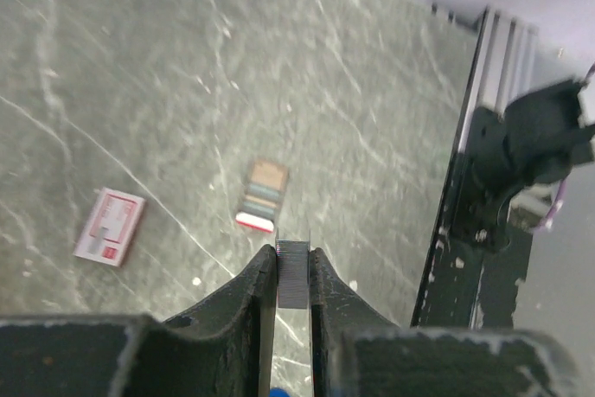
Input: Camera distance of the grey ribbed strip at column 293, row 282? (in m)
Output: Approx. 0.130 m.
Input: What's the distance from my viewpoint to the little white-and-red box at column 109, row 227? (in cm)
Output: Approx. 34.5 cm.
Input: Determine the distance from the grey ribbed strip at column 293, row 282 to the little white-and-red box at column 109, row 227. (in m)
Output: Approx. 0.281 m.
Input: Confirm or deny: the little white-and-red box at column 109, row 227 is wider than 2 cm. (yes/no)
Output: Yes.
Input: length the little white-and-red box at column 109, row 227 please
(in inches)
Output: Approx. 2.7 in.
